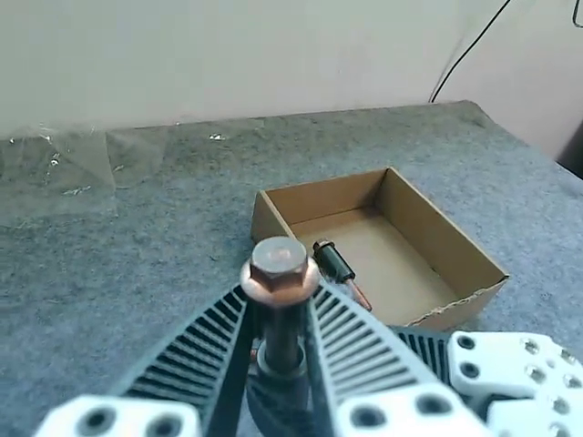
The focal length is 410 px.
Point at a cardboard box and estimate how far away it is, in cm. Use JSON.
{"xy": [424, 275], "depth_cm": 38.0}
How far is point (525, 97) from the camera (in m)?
0.836
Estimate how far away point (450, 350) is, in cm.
13.9
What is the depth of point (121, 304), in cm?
30.1
